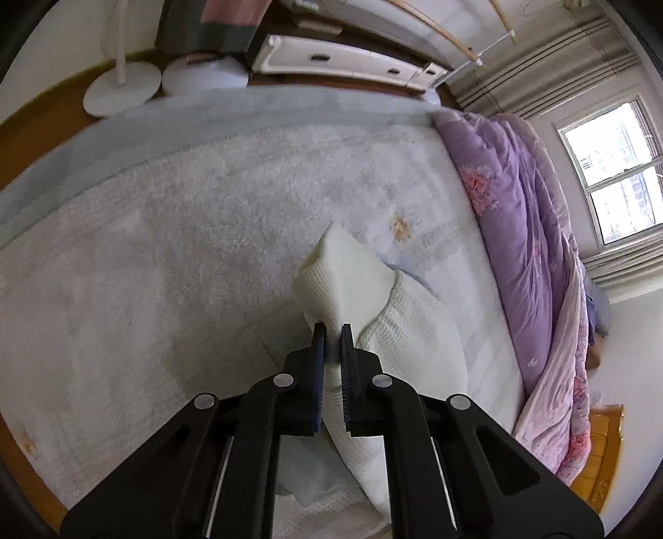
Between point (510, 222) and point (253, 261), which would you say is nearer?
point (253, 261)

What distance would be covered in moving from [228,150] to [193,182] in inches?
2.21

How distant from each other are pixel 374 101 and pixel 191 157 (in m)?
0.360

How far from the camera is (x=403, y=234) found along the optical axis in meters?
0.361

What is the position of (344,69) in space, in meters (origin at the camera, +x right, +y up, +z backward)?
(0.064, 1.059, -1.062)

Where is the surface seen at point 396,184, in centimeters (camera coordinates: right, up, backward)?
(10.1, 12.8, -37.6)

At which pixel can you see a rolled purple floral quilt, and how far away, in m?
(514, 232), 0.492 m

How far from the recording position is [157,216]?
0.190 m

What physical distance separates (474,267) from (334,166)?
1.175ft

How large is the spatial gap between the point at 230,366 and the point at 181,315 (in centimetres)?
6.2

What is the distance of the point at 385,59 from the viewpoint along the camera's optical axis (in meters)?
1.090

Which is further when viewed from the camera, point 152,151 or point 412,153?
point 412,153

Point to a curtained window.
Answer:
[618, 174]

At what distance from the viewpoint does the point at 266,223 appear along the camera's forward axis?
0.808 feet

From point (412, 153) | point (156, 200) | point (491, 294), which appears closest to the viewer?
point (156, 200)

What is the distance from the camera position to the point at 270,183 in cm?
25.9

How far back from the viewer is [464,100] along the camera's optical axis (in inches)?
82.53

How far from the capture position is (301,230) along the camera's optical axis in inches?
10.51

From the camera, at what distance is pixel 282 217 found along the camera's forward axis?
0.849 feet

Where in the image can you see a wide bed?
(174, 257)
